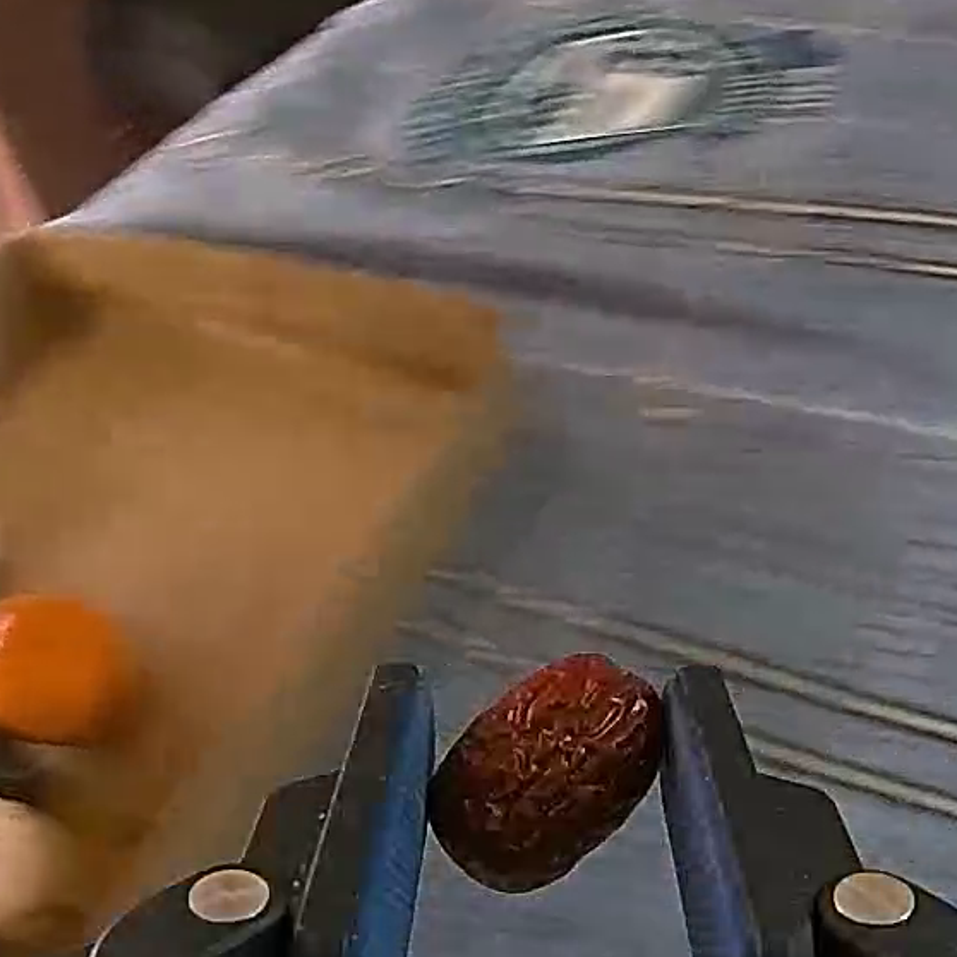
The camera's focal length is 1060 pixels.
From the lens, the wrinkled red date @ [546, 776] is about 113 millimeters away.
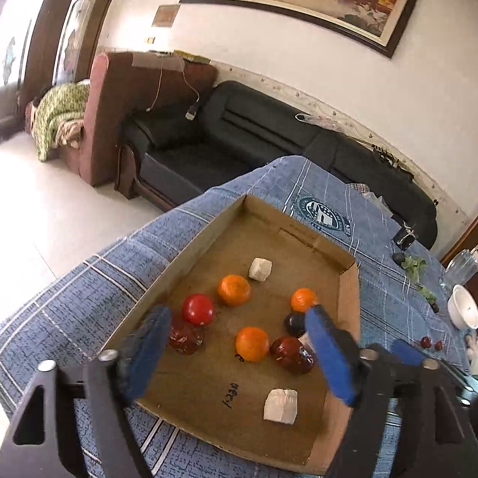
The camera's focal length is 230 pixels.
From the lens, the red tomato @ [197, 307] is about 191 millimeters away.
